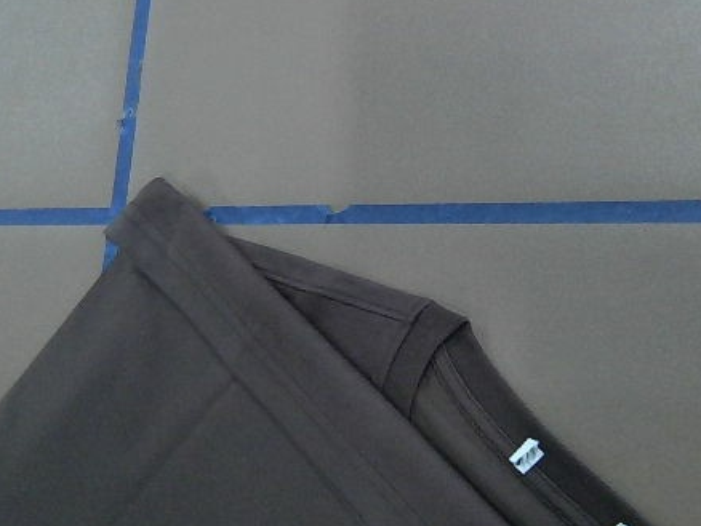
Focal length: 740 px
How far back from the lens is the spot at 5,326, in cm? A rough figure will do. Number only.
42
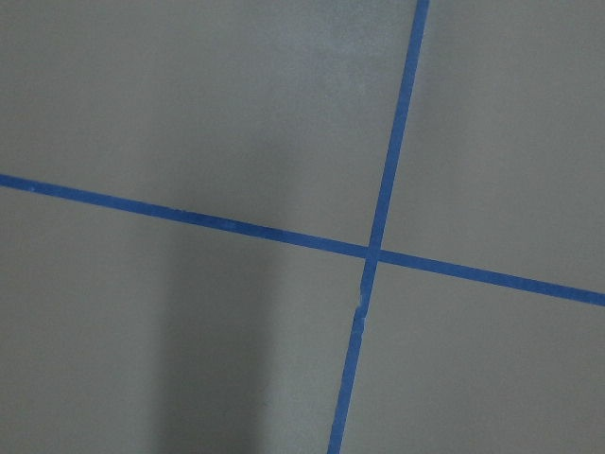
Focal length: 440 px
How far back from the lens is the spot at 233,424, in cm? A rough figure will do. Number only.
36
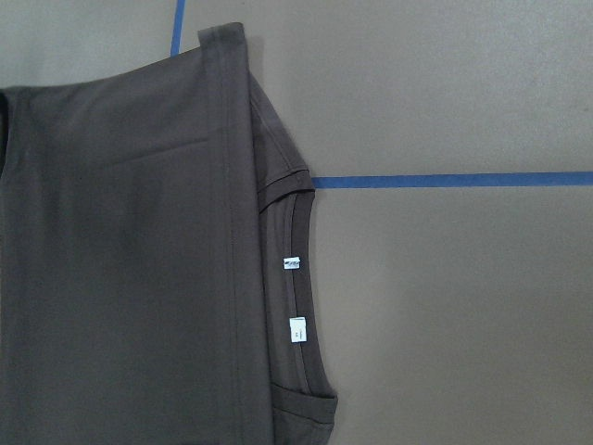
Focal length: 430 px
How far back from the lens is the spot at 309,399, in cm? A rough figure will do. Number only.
33
